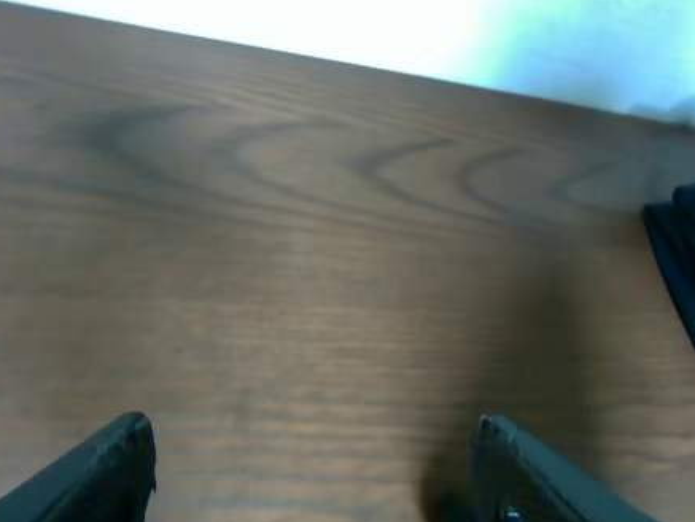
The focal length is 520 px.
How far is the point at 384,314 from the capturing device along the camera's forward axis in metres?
0.373

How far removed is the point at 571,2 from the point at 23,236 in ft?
1.439

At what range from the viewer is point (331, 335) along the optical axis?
35.0cm

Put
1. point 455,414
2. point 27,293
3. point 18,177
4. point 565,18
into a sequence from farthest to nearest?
point 565,18, point 455,414, point 18,177, point 27,293

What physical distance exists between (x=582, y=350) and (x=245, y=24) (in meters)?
0.378

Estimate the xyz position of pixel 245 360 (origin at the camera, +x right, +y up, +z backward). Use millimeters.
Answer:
(-64, -62, -320)

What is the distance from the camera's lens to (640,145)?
575 millimetres

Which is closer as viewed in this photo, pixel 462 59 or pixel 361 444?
pixel 361 444

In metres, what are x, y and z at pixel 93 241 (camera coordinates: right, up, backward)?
(-0.157, 0.012, -0.308)

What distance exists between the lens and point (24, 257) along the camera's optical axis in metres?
0.289

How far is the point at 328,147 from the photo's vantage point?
406 mm

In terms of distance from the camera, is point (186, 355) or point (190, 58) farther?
point (190, 58)

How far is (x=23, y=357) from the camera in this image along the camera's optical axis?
271 millimetres

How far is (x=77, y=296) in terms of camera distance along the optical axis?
0.293 meters

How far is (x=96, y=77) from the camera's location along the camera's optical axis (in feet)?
1.141

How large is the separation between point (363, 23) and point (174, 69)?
0.504 ft

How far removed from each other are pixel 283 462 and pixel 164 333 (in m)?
0.106

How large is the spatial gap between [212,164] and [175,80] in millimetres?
73

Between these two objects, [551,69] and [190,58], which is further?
[551,69]

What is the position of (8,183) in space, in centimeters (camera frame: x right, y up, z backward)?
(-20.6, 4.7, -29.9)

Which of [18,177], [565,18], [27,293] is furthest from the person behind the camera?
[565,18]

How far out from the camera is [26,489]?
6.3 cm

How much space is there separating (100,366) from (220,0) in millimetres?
271
